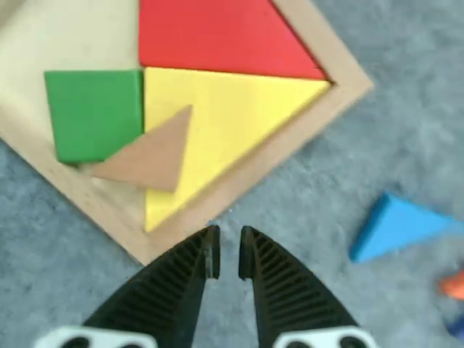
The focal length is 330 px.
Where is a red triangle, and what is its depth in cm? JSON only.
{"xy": [218, 36], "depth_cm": 11.7}
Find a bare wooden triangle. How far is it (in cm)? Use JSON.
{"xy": [149, 155], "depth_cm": 12.1}
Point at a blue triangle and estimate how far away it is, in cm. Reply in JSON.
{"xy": [403, 225], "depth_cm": 13.7}
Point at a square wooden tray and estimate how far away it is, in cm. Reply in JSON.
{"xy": [348, 90], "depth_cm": 12.2}
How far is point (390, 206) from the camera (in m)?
0.134
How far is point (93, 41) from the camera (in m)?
0.125
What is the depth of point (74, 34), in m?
0.124
